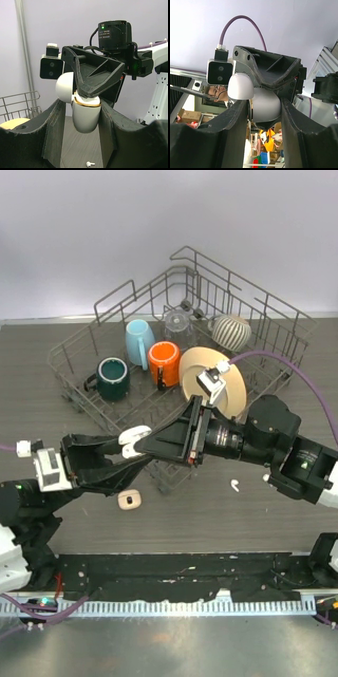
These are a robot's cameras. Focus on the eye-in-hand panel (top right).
Question: Range to the case at x=265, y=105? A rough figure will do. Tell me briefly.
Answer: Maybe 12 cm.

Question: Guess how far the point at x=265, y=127 is from the lens. A rough figure will do. Tell me briefly.
Answer: 13 cm from the camera.

Question: Tell me the distance from the viewpoint to the point at x=313, y=88. A rough figure will do. Answer in a sentence.
Answer: The point at x=313, y=88 sits about 44 cm away.

Question: Need the farther of the point at x=203, y=32 and the point at x=305, y=160 from the camera. Answer in a sentence.
Answer: I think the point at x=203, y=32.

Question: Camera distance of the point at x=322, y=83? A rough figure will do. Answer in a sentence.
Answer: It's roughly 42 cm from the lens.

Question: What's the distance between the case at x=265, y=105 and the point at x=280, y=136? A rough figure will do. Tell me briefly.
Answer: Around 249 cm, point to point.

Question: The point at x=280, y=136 is how far from the camera? A rough figure will do. Tell me briefly.
Answer: 241 cm or so.

Question: What is the distance between the camera and the point at x=325, y=62? A rough figure will do. Answer in a sentence.
Answer: It's about 65 cm away.

